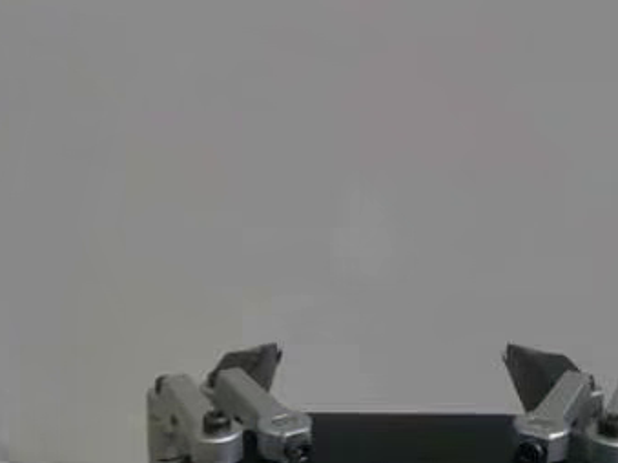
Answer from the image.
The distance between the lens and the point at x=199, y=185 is 0.501m.
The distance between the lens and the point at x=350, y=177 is 0.436m.
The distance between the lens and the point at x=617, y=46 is 0.341m.
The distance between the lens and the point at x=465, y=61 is 0.386m.
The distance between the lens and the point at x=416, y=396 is 0.428m.
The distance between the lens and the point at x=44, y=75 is 0.574m.
